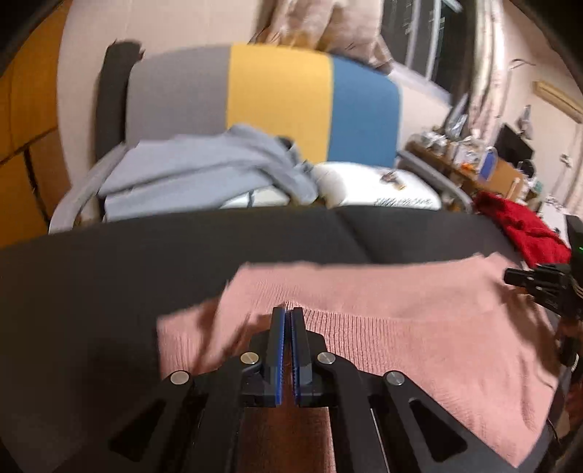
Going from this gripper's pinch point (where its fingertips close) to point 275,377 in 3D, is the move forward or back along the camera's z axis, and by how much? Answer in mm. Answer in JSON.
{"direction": "back", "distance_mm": 64}

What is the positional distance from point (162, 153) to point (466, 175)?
1356 mm

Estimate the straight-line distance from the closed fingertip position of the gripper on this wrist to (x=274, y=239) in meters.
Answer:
0.143

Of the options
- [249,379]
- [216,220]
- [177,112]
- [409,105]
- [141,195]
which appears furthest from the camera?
[409,105]

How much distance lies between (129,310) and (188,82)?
752mm

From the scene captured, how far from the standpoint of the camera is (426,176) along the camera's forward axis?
767 mm

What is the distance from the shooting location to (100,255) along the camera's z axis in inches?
8.12

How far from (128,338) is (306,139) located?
0.804m

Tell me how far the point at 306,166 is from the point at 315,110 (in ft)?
0.746

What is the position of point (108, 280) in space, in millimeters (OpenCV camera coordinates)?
(-192, 30, 184)

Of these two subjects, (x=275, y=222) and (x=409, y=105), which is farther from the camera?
(x=409, y=105)

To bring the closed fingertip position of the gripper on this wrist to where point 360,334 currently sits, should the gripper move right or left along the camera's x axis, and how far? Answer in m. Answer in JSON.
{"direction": "right", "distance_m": 0.048}

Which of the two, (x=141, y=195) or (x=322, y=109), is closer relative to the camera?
(x=141, y=195)

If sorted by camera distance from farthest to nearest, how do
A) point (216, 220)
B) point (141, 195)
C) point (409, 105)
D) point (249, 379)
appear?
point (409, 105) → point (141, 195) → point (216, 220) → point (249, 379)

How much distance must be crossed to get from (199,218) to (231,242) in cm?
6.7

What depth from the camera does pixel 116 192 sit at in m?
0.424

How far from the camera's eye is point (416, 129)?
3.611 ft

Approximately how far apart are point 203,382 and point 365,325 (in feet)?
0.358

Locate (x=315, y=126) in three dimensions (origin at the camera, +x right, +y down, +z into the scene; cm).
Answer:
(10.5, -46.8, 73.0)

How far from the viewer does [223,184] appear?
487 millimetres

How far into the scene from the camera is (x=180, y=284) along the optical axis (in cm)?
19.8

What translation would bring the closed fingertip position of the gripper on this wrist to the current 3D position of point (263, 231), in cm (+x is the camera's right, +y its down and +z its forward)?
(-2.8, -6.1, 14.2)

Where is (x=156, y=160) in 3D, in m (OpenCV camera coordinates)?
(-0.347, -0.246, 0.485)

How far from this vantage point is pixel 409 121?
41.82 inches

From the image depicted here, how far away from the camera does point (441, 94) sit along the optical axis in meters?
0.986

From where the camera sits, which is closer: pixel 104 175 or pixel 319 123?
pixel 104 175

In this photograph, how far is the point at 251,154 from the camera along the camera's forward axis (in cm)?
55.4
